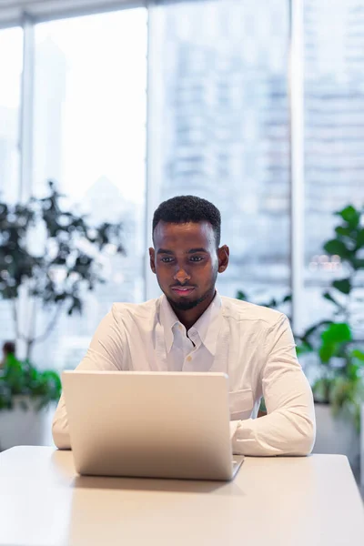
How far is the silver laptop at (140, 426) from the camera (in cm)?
114.6
